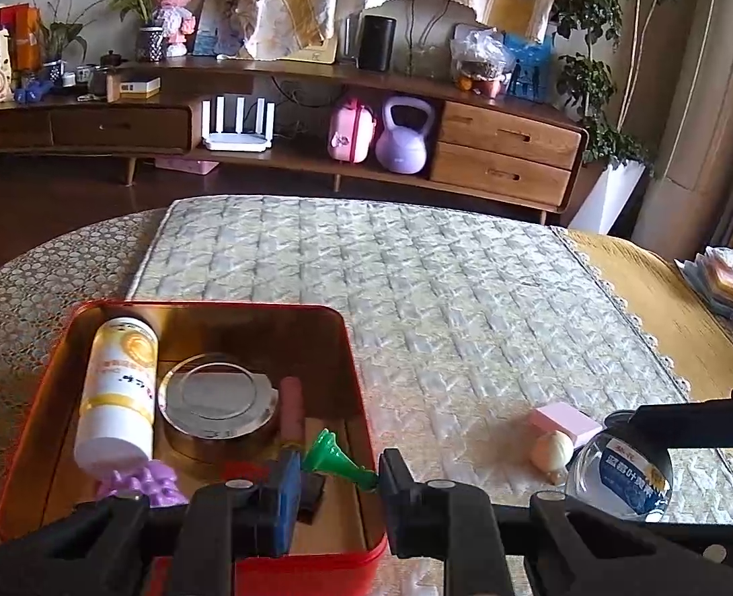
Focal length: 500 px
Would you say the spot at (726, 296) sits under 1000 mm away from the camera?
yes
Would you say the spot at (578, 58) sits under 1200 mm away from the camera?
no
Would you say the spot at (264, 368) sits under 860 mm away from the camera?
yes
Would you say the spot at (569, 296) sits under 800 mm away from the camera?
yes
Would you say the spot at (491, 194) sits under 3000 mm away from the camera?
yes
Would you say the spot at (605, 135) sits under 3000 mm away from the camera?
yes
